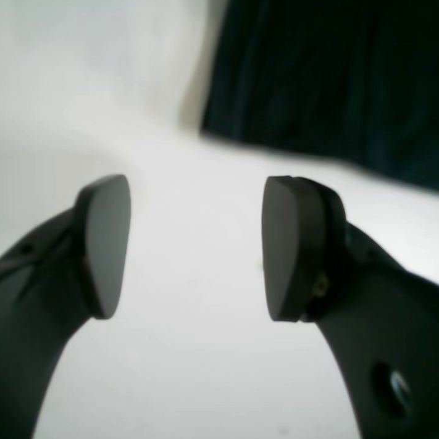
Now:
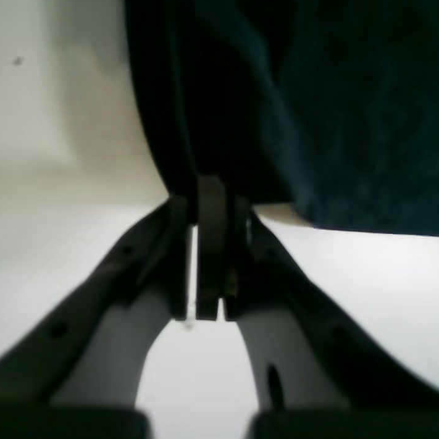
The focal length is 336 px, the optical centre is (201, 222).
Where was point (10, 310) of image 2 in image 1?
[147, 246]
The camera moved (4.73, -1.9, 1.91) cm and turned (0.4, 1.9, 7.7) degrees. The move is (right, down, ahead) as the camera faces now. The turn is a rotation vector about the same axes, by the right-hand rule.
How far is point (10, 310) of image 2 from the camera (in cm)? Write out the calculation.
Match in image 1: (147, 246)
Lens distortion: small
Corrected for the turn = (147, 246) rotated by (-0.4, -1.9, -7.7) degrees = (139, 256)
Parallax in x = 139 − 10 = 129 px
Pixels from centre = 139 − 201 = -62 px
Depth = (focal length × move right − pixels from centre × move ahead) / parallax = (336 × 4.73 − (-62) × 1.91) / 129 = (1589.28 − (-118.42)) / 129 = 1707.7 / 129 = 13.2 cm
